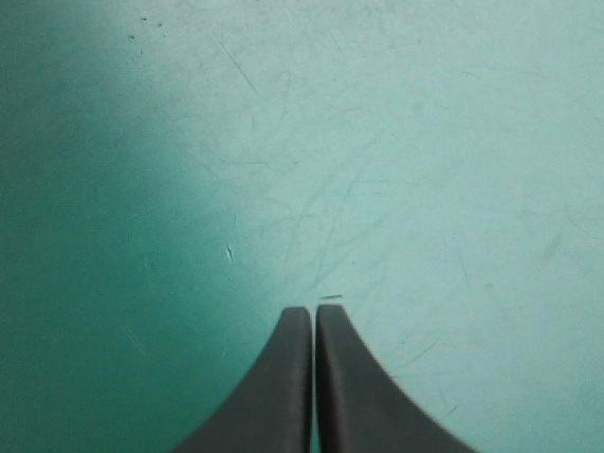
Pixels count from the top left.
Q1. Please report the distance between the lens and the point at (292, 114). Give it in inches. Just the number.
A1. 10.2

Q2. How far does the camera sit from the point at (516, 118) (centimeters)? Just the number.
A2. 25.2

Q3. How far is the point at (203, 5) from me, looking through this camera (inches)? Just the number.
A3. 11.1

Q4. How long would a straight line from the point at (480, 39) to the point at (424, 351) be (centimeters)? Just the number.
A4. 16.3

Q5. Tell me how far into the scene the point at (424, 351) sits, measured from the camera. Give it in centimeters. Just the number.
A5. 21.7

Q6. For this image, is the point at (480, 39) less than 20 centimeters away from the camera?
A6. no

